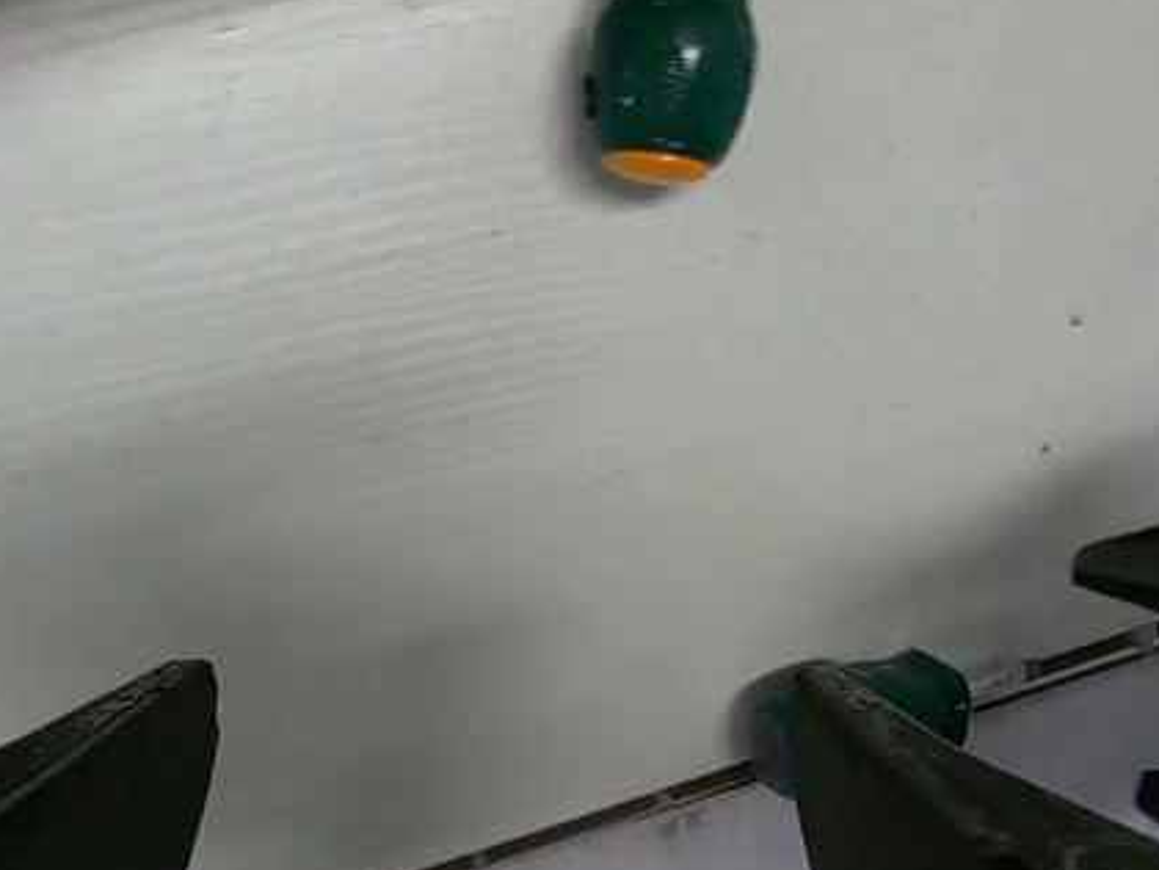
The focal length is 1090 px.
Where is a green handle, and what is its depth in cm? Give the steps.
Pixel: (671, 62)
Edges: (595, 38), (755, 40)
Apparent size = √((755 - 595)² + (40 - 38)²) = 160 px
Real size ≈ 3.1 cm
Distance from the camera = focal length × real size / apparent size = 1090 × 3.1 / 160 = 21.1 cm
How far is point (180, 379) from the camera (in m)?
0.228
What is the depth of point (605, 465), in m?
0.262
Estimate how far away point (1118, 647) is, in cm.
33.1
